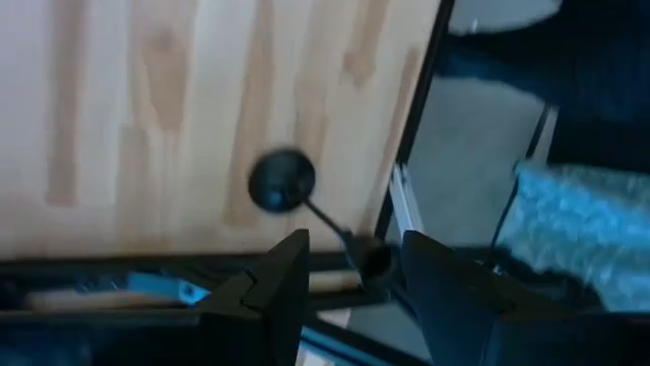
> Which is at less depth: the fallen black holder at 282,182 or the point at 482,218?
Pretty sure it's the fallen black holder at 282,182.
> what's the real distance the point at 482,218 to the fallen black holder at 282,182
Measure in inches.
Best guess: 75.1in.
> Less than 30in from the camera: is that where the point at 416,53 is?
Yes
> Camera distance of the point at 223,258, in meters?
That's 0.323m.
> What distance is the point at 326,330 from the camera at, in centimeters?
It's 25.1cm away.
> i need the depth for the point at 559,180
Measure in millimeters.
1812mm, roughly.
